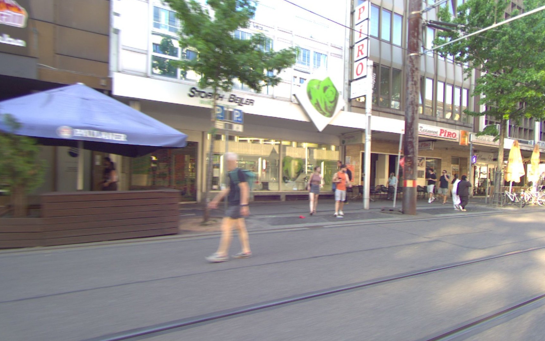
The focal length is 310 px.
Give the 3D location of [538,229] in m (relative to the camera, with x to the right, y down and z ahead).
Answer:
(7.92, 1.68, 9.13)

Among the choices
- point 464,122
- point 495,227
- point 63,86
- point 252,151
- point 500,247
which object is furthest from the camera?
point 464,122

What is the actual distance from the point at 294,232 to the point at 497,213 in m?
9.93

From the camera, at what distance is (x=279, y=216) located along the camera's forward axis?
979 cm

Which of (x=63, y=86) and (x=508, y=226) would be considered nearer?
(x=63, y=86)

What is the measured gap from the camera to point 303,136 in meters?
15.5

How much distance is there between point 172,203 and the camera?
7159 millimetres

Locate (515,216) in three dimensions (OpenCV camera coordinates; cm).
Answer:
(945, 170, 1194)

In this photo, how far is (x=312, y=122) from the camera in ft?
40.0

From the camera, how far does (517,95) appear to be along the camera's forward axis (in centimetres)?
1495

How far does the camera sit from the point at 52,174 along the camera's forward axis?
422 inches

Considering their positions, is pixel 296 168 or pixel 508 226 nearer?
pixel 508 226

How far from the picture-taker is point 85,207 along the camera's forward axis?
628 cm

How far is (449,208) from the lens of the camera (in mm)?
13298

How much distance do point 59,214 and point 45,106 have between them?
2140 millimetres

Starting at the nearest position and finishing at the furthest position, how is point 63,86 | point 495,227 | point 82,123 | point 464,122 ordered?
point 82,123
point 63,86
point 495,227
point 464,122

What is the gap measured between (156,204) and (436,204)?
42.3 feet

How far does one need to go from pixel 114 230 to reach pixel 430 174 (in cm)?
1594

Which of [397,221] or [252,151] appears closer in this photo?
[397,221]

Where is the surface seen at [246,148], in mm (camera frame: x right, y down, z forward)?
(-1234, -1001, 14955)

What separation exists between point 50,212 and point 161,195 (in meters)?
2.03

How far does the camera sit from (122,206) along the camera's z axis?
6.63m

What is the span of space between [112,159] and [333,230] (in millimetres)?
7545
